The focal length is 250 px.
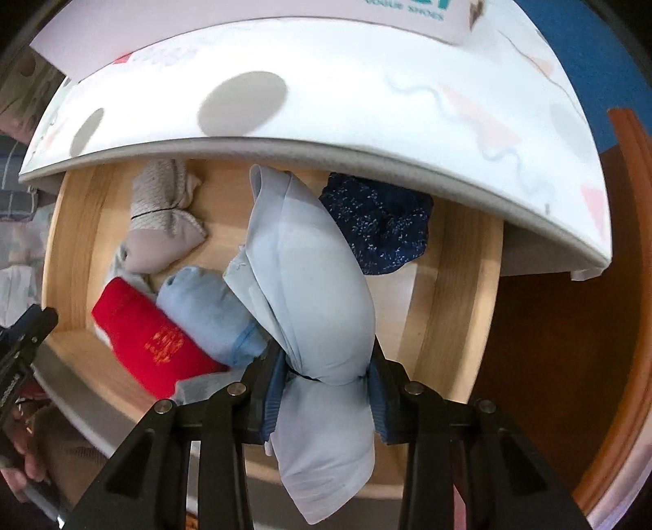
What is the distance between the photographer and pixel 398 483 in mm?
122

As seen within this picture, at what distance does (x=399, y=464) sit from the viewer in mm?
143

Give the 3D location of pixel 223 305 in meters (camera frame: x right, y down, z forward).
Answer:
(-0.069, 0.020, 0.159)

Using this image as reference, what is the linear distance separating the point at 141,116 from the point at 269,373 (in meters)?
0.116

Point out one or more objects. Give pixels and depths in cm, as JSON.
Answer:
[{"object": "drawer", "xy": [460, 294], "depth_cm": 14.5}, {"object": "light blue roll", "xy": [208, 314], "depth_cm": 15.4}, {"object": "beige roll", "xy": [162, 215], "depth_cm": 17.2}, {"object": "red roll", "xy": [150, 334], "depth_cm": 14.7}]

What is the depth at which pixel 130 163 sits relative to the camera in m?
0.213

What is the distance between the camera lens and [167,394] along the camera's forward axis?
13.3 cm

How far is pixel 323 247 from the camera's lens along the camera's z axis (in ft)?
0.311

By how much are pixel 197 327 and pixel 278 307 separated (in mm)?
95

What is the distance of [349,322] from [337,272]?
0.020 m

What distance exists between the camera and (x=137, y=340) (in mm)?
143

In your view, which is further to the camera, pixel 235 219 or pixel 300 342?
pixel 235 219

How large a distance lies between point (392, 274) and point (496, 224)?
0.094 m

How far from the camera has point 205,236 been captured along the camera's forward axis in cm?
20.1

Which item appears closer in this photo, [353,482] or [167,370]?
[353,482]

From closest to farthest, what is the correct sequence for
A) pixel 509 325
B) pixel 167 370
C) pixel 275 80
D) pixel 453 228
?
pixel 275 80 < pixel 167 370 < pixel 453 228 < pixel 509 325

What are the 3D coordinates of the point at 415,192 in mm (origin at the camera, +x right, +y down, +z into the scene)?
(65, -61, 166)

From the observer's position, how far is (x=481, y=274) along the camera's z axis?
12.3cm
